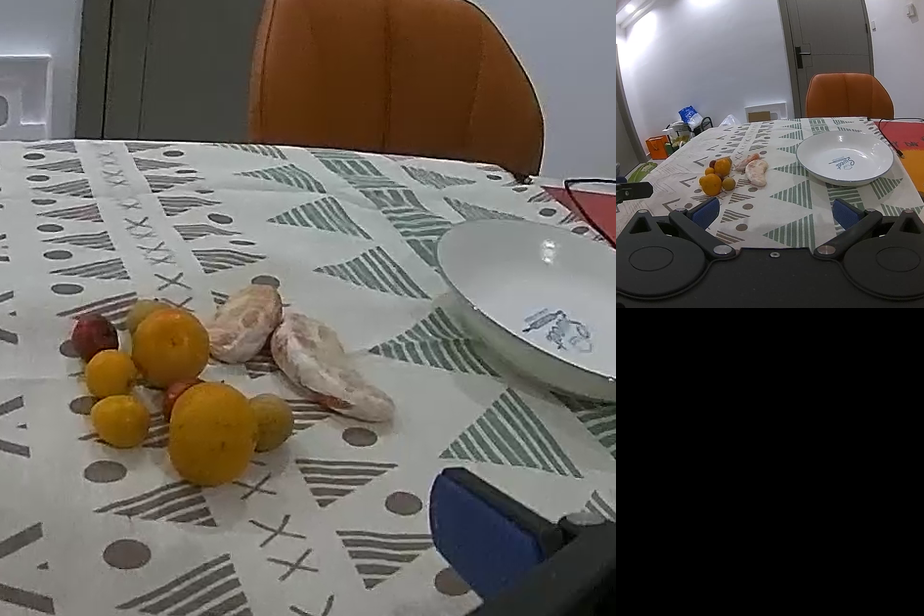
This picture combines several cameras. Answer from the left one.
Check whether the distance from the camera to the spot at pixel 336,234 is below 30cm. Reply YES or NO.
NO
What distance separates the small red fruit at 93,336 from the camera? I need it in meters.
Roughly 0.356m
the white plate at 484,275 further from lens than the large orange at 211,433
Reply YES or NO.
YES
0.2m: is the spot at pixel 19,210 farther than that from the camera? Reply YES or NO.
YES
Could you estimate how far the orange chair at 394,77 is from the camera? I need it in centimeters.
Roughly 99.6cm
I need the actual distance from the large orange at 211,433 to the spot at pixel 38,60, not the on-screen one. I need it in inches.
Roughly 63.4in
